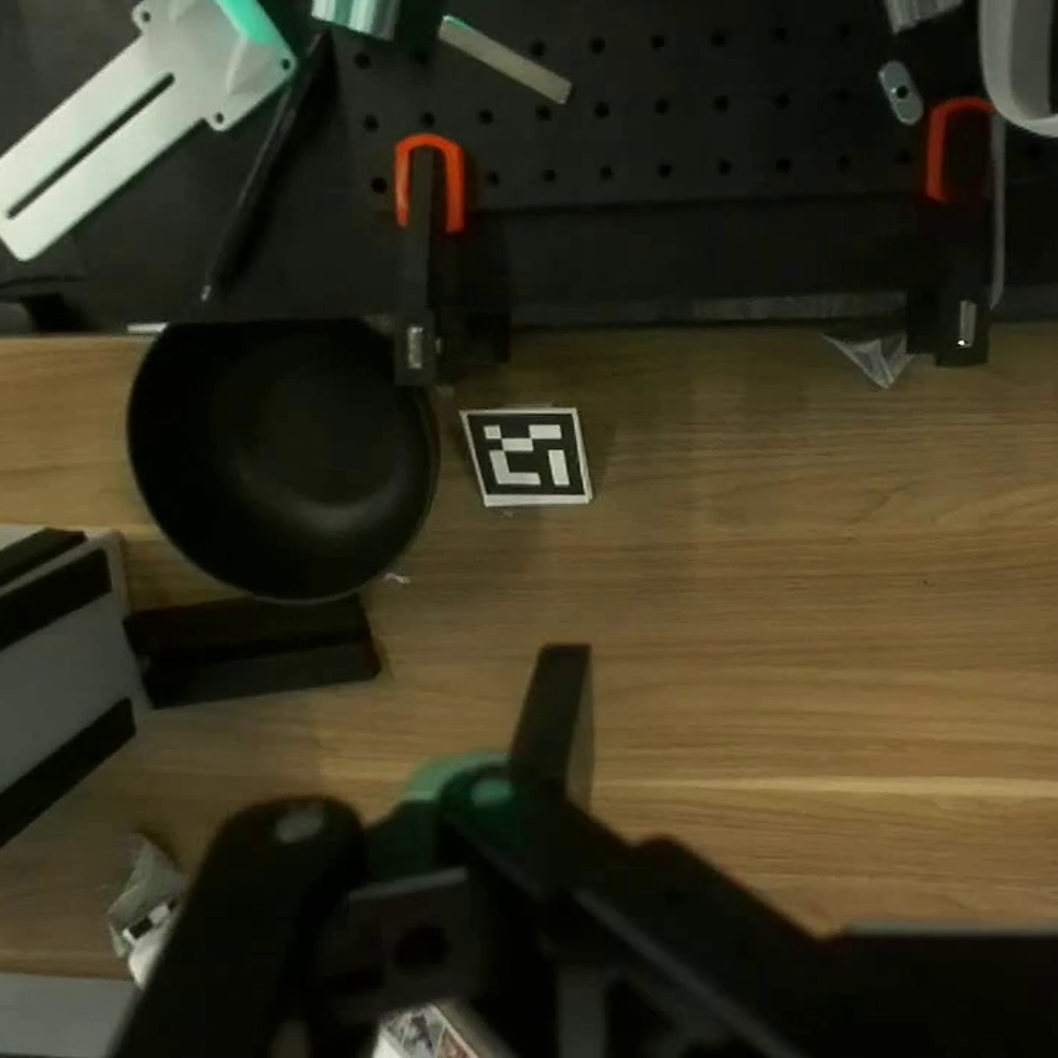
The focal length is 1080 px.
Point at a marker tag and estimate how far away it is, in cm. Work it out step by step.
Position in the image: (529, 456)
Edges: (470, 460), (586, 453)
Size in pixels = √((586 - 470)² + (460 - 453)²) = 116 px
Real size ≈ 6.9 cm
Depth = focal length × real size / size in pixels = 1080 × 6.9 / 116 = 64.2 cm
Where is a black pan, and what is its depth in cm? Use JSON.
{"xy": [278, 469], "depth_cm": 65.1}
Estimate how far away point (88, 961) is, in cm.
80.5
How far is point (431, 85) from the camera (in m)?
0.467
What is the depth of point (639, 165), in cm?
46.9
